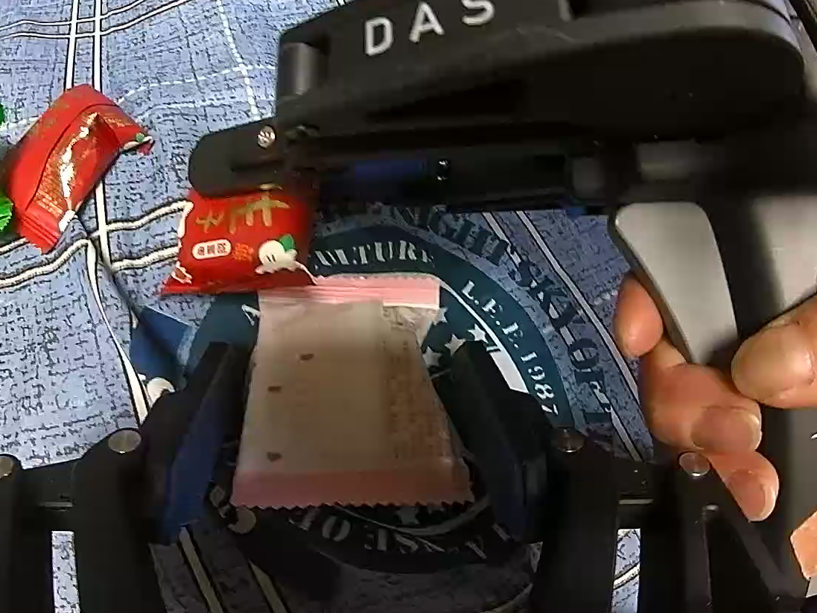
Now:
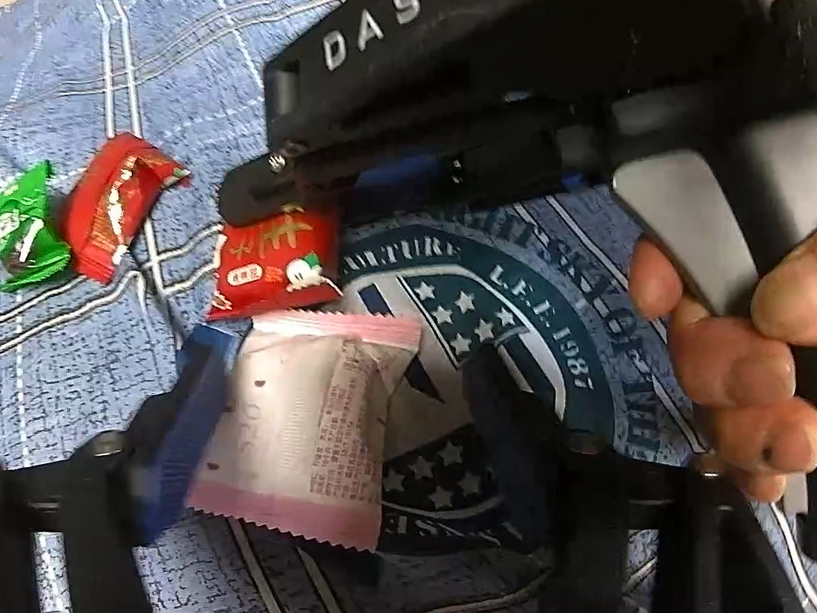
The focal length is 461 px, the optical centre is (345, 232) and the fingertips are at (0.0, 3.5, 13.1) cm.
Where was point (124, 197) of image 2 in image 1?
[77, 157]
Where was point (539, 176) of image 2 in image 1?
[527, 195]
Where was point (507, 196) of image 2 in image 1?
[482, 207]
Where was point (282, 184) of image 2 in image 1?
[266, 160]
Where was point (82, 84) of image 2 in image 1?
[45, 27]
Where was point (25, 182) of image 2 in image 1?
out of view
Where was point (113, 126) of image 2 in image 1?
[72, 77]
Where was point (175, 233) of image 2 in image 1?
[128, 203]
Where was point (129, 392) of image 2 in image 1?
[66, 378]
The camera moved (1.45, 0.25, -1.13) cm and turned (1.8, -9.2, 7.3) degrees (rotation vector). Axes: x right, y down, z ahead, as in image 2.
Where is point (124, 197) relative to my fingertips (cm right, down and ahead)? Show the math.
Same point in image 1: (77, 157)
Lens distortion: too large to triangulate
Depth by eye ≈ 17.0 cm
Right of the camera ≈ -8.9 cm
Down from the camera ≈ -1.4 cm
From the fingertips = (right, down, depth) − fingertips = (-8.9, -1.4, 17.0) − (0.0, 3.5, 13.1) = (-8.9, -4.9, 3.9) cm
Is that point where the fingertips would close? no
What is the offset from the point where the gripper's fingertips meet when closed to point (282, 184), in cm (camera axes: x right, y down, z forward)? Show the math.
Same point in image 1: (266, 160)
Lens distortion: small
Without the rotation = (266, 160) rotated by (-1.8, 9.2, -7.3) degrees = (333, 182)
Parallax in x = 333 − 282 = 51 px
Pixels from centre = 333 − 345 = -12 px
Depth = (focal length × move right − pixels from centre × move ahead) / parallax = (461 × 1.45 − (-12) × (-1.13)) / 51 = (668.45 − 13.56) / 51 = 654.89 / 51 = 12.8 cm
Right of the camera = (x − centre x) × depth / focal length = (282 − 345) × 12.8 / 461 = -1.7 cm
Down from the camera = (y − centre y) × depth / focal length = (184 − 232) × 12.8 / 461 = -1.3 cm
From the fingertips = (right, down, depth) − fingertips = (-1.7, -1.3, 12.8) − (0.0, 3.5, 13.1) = (-1.7, -4.8, -0.3) cm
Is that point where the fingertips would close? no
